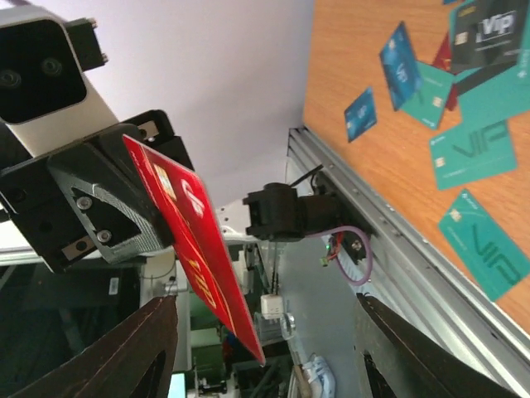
**If the red credit card located at <177, 191> is ranked as less distant from the camera than the teal credit card located at <490, 254>, is that ranking wrong or correct?**
correct

**If the camera were centred on the teal credit card located at <490, 254> and should pan to centre the red credit card located at <177, 191>, which pan direction would be an error, left or right?**
right

**Is the pixel column number of the red credit card located at <177, 191> higher than that of the image's centre column?**
no

**Moving straight from the camera at a steady speed, which of the teal credit card located at <490, 254> or the red credit card located at <177, 191> would be reached later?**
the teal credit card

**Treating the image as a 2D array with row 0 at the bottom, is the teal credit card located at <490, 254> in a higher-numbered row than the red credit card located at <177, 191>?**
no

**Viewed upside down, would the red credit card located at <177, 191> look higher in the photo than the teal credit card located at <490, 254>?**
no

